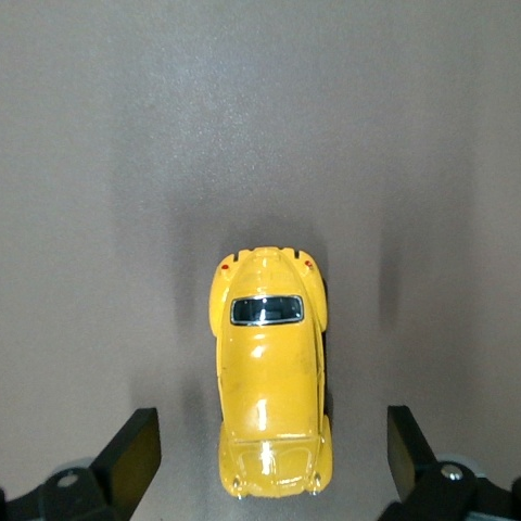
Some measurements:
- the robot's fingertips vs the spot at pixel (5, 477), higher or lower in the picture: higher
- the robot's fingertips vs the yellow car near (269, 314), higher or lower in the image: lower
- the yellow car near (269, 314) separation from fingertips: 4.1 centimetres
